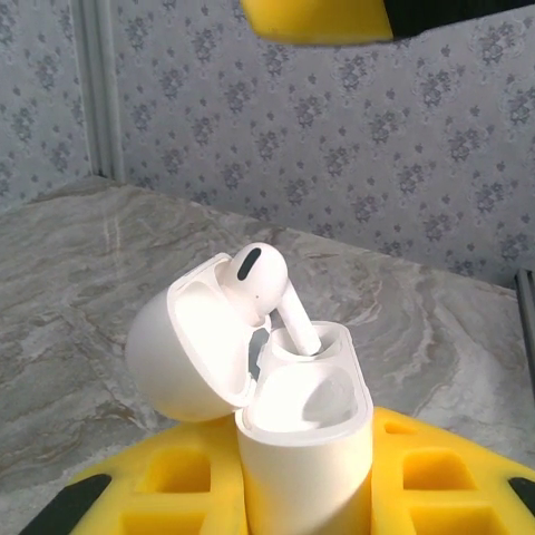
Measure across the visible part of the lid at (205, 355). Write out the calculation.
True span ≈ 2.1 cm
Opposite edges: (164, 290), (238, 407)
Apparent span = √((238 − 164)² + (407 − 290)²) = 138 px
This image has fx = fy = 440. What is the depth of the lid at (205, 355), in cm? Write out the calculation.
Distance = focal length × true span ÷ apparent span = 440 × 2.1 ÷ 138 = 6.7 cm
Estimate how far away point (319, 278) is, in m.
0.576
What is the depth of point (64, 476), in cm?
31.0
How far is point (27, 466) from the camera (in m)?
0.312
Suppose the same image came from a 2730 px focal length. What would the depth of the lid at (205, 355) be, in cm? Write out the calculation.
Distance = focal length × true span ÷ apparent span = 2730 × 2.1 ÷ 138 = 41.5 cm
